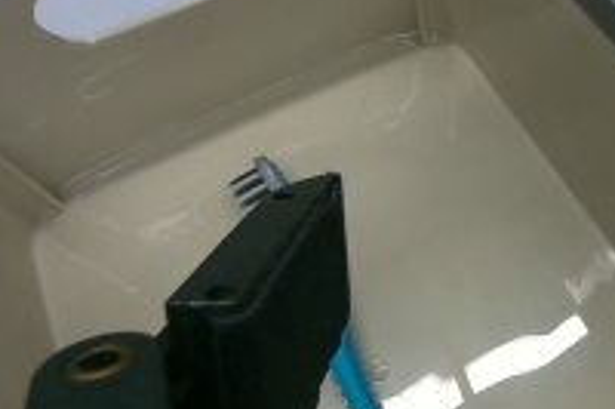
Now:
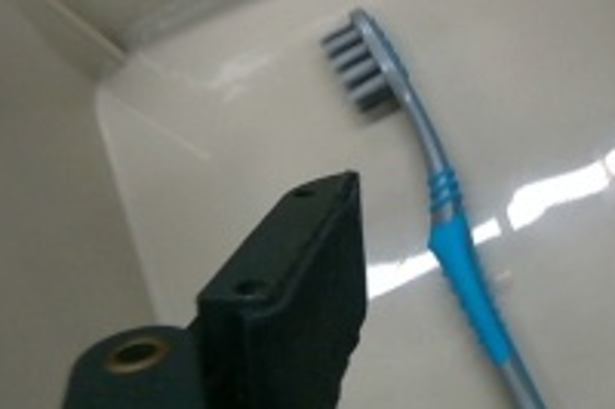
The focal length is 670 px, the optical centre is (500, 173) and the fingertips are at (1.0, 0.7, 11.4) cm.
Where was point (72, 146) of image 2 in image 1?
[9, 281]
